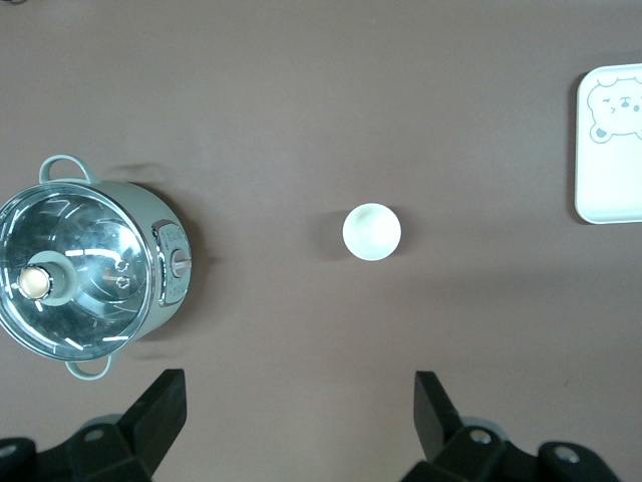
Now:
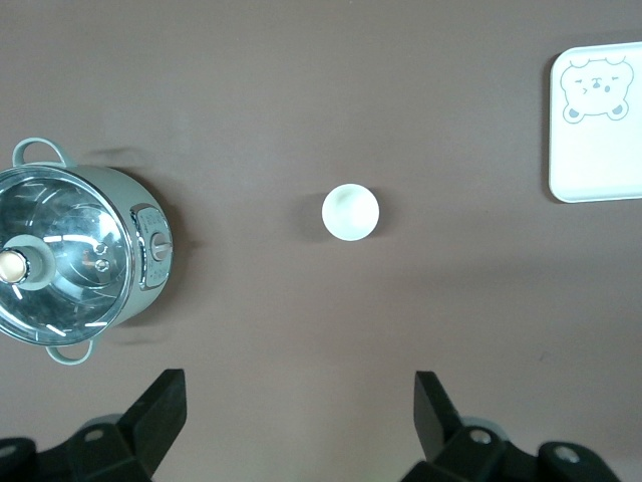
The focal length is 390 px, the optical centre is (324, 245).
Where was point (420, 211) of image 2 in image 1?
[442, 230]
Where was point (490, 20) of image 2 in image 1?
[514, 39]
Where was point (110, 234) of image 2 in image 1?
[130, 249]
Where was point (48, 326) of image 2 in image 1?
[67, 340]
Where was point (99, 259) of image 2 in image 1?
[120, 276]
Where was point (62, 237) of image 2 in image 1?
[84, 251]
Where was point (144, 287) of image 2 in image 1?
[164, 304]
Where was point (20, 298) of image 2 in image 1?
[42, 313]
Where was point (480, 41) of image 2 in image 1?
[505, 60]
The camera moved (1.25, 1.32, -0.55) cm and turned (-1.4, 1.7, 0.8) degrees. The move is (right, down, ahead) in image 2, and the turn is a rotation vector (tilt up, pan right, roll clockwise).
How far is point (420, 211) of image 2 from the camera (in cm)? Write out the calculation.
Same point in image 1: (442, 230)
Lens distortion: small
With the camera's turn undone = (442, 230) rotated by (1.4, -1.7, -0.8) degrees = (429, 219)
Parallax in x = 429 - 420 = 9 px, too small to triangulate
Depth ~ 60.7 cm
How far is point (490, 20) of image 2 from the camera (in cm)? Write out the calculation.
Same point in image 1: (514, 39)
Lens distortion: small
With the camera's turn undone = (514, 39) rotated by (1.4, -1.7, -0.8) degrees = (499, 27)
Parallax in x = 499 - 490 = 9 px, too small to triangulate
Depth ~ 56.2 cm
